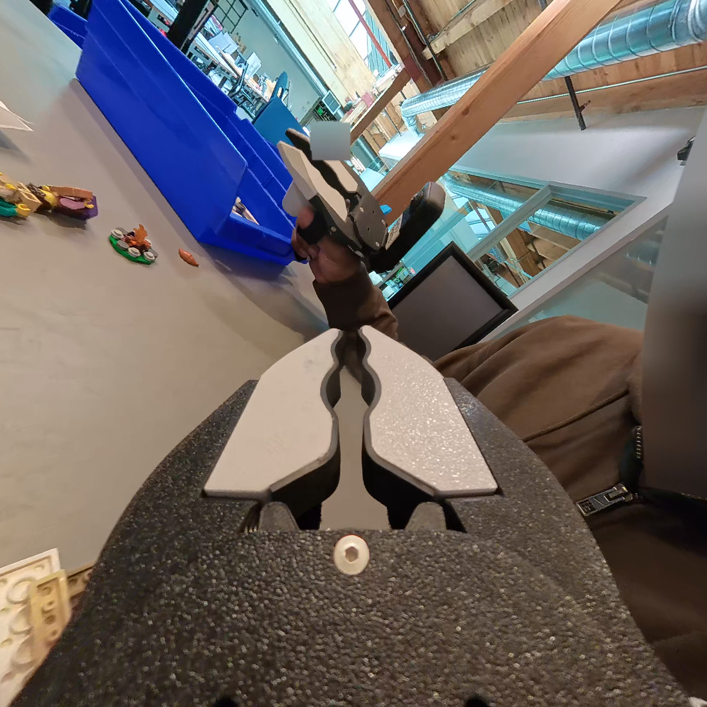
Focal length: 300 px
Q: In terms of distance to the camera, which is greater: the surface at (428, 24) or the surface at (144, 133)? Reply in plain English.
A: Between the surface at (428, 24) and the surface at (144, 133), the one lying at greater depth is the surface at (428, 24).
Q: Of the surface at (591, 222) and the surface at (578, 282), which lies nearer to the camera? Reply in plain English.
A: Weighing the surface at (591, 222) against the surface at (578, 282) for camera distance, the nearer is the surface at (578, 282).
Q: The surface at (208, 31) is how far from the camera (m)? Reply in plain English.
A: The estimated depth of the surface at (208, 31) from the camera is 4.29 m.
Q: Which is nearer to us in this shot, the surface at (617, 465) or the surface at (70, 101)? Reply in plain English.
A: In this photo, of the surface at (617, 465) and the surface at (70, 101), the one closer to the camera is the surface at (617, 465).
